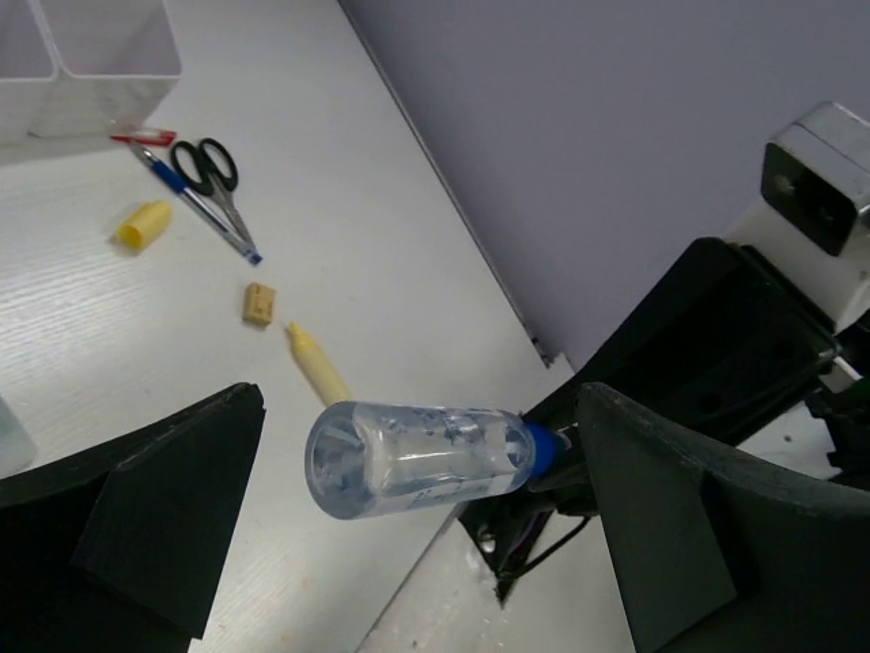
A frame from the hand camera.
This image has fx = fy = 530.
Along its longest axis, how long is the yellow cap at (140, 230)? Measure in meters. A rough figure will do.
0.04 m
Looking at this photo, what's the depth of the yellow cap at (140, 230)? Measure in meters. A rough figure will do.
0.38 m
